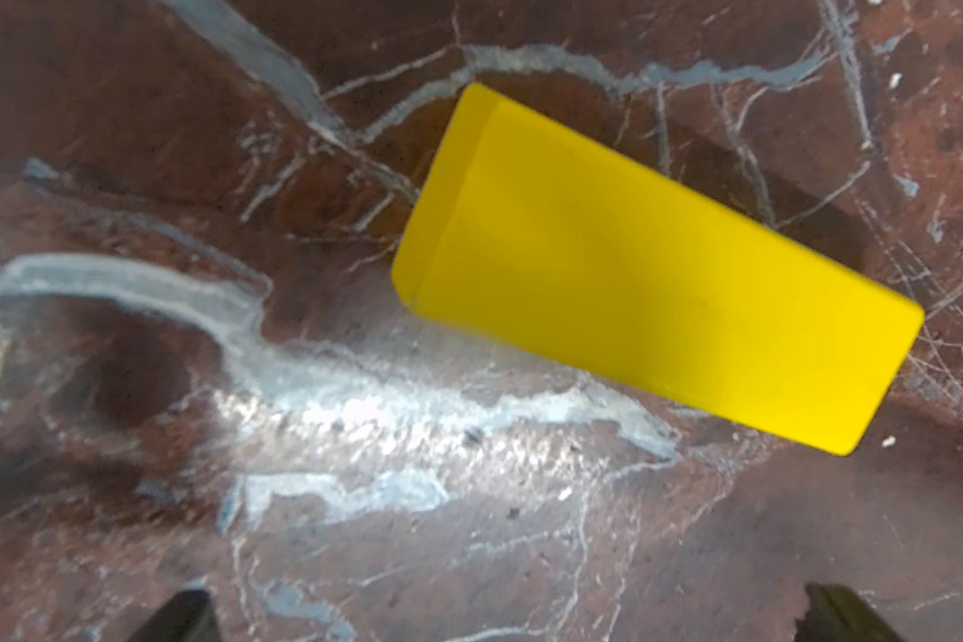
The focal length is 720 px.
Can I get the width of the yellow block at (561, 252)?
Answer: 2.9cm
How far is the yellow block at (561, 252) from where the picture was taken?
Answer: 9.9cm
